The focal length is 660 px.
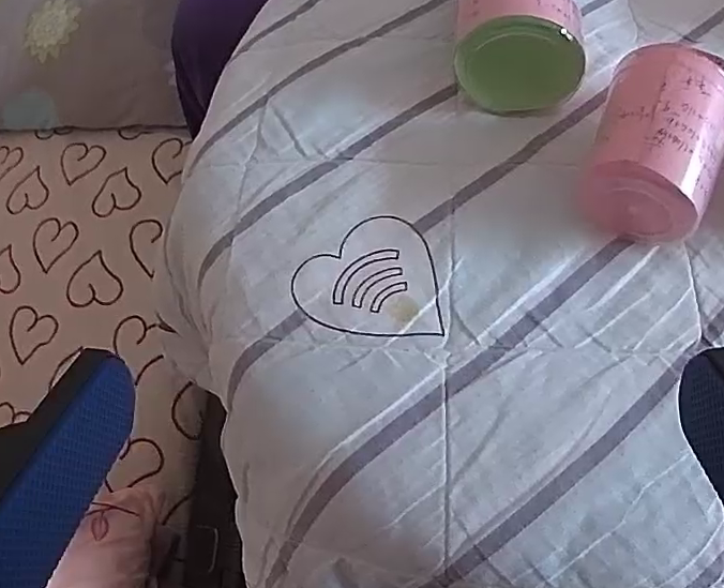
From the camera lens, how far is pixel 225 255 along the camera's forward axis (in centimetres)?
32.0

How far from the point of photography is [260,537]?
0.327m

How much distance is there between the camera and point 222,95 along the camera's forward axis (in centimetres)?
38.6

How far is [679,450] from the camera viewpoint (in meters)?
0.235

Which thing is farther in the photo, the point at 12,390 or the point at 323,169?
the point at 12,390

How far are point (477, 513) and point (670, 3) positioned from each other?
0.326m

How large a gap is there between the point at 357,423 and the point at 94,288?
0.696 meters

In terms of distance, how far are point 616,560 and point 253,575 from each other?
213 millimetres

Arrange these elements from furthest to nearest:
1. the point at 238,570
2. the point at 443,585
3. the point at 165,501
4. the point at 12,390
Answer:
the point at 238,570 → the point at 12,390 → the point at 165,501 → the point at 443,585

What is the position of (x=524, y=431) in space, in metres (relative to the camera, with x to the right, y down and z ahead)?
(0.062, 0.056, 0.252)

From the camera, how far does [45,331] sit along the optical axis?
843 millimetres

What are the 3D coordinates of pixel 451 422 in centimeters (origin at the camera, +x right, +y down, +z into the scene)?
(3.5, 5.2, 26.0)

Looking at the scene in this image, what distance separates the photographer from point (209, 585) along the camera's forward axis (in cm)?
79.2

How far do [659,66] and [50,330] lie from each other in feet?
2.704

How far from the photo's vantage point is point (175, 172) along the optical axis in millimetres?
925

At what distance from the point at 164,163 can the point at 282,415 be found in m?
0.748

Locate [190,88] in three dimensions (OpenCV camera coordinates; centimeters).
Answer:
(-20.4, -23.4, 72.7)

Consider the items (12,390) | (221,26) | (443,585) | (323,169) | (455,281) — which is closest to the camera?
(443,585)

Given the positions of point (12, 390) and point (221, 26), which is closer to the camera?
point (221, 26)

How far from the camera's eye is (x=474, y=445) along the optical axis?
0.254 m

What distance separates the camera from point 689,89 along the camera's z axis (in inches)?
9.60

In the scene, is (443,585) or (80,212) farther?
(80,212)

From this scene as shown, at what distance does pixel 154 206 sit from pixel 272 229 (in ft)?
2.117
